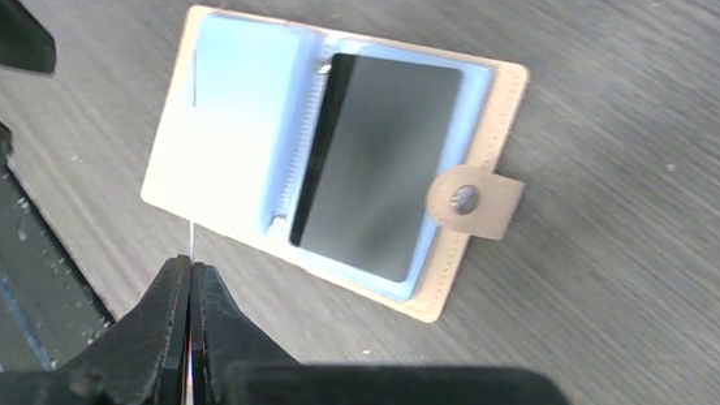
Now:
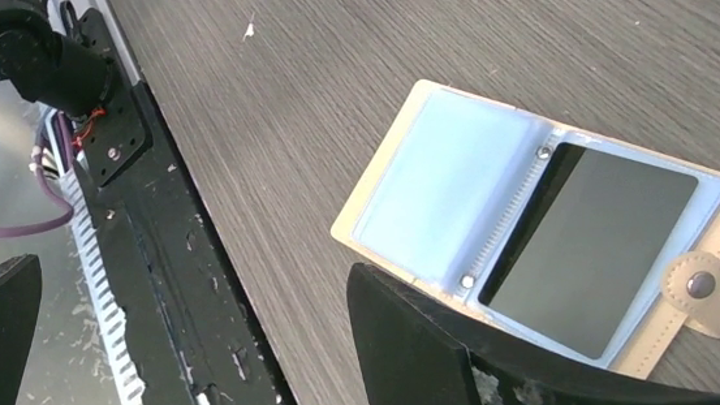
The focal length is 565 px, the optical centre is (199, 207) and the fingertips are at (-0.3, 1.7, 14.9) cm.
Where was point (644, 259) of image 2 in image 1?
[429, 165]
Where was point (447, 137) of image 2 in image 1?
[230, 67]
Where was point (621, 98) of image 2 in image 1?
out of view
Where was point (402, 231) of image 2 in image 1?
[208, 180]
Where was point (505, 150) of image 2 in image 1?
[285, 71]
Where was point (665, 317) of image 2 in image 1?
[451, 238]
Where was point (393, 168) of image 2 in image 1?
[185, 113]
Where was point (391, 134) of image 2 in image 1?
[177, 73]
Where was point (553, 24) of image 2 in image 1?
out of view
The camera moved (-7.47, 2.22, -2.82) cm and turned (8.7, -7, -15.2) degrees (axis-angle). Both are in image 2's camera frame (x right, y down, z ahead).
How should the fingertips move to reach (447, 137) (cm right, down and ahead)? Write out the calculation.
In image 1: (230, 67)
Lens distortion: small
Corrected for the turn = (230, 67) rotated by (-8.7, 7, 15.2) degrees = (322, 175)
Disparity in x = 322 − 447 = -125 px
Pixels from centre = 322 − 199 = 123 px
Depth = (focal length × move right − pixels from centre × move ahead) ÷ disparity = (565 × (-7.47) − 123 × (-2.82)) ÷ (-125) = (-4220.55 − (-346.86)) ÷ (-125) = -3873.69 ÷ (-125) = 31.0 cm
Right of the camera = (x − centre x) × depth ÷ focal length = (447 − 199) × 31.0 ÷ 565 = 13.6 cm
Down from the camera = (y − centre y) × depth ÷ focal length = (137 − 207) × 31.0 ÷ 565 = -3.8 cm
Offset = (right, down, depth) − fingertips = (13.6, -3.8, 31.0) − (-0.3, 1.7, 14.9) = (13.9, -5.5, 16.1) cm
Would the fingertips close on that exact spot? no
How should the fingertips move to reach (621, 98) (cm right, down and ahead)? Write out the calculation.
In image 1: out of view, so can't triangulate
Estimated depth ≈ 25.8 cm
Right of the camera ≈ 19.5 cm
Down from the camera ≈ -5.1 cm
Offset = (right, down, depth) − fingertips = (19.5, -5.1, 25.8) − (-0.3, 1.7, 14.9) = (19.8, -6.8, 10.9) cm
Would the fingertips close on that exact spot? no
